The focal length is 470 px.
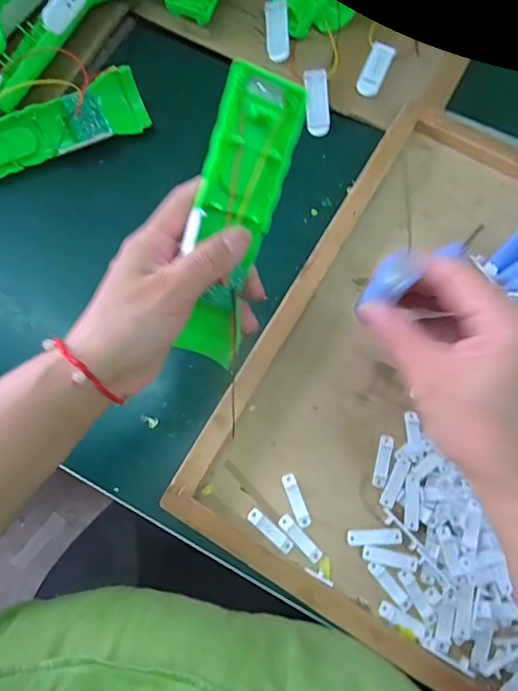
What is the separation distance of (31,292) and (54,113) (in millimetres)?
158

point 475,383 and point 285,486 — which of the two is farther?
point 285,486

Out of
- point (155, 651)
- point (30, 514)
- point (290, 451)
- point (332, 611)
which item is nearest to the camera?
point (155, 651)

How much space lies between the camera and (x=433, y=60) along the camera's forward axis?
0.465 m

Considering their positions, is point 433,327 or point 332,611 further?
point 332,611

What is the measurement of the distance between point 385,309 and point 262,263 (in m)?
0.172

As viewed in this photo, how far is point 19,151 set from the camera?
0.426 meters

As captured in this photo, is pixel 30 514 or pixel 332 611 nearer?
pixel 332 611

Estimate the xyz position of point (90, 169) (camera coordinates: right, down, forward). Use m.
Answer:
(-0.156, -0.164, 0.441)

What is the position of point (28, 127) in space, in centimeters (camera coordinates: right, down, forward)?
(-20.4, -19.2, 42.0)

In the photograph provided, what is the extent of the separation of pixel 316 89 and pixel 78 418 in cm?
36.9

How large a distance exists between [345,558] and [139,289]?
234mm

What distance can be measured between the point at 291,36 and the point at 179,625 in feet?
1.635

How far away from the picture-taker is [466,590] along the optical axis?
320 millimetres

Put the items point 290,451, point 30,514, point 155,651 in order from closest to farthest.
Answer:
1. point 155,651
2. point 290,451
3. point 30,514

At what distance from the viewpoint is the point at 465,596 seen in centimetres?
31.9

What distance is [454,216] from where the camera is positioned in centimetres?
41.7

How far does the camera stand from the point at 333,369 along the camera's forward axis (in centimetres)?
37.4

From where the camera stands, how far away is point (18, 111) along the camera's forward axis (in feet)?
1.356

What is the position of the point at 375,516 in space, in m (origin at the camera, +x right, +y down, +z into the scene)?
(0.083, 0.122, 0.339)

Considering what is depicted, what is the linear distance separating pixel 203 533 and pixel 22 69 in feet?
1.344

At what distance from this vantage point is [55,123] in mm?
418

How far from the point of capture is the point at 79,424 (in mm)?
268
